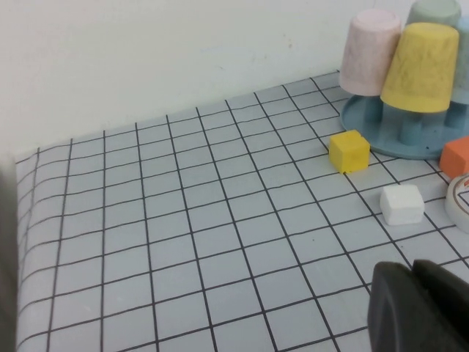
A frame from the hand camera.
[request] Would you mind estimating how wide the yellow block at (349, 149) is (cm)? Round it. Don't use digits.
[reply] Five centimetres.
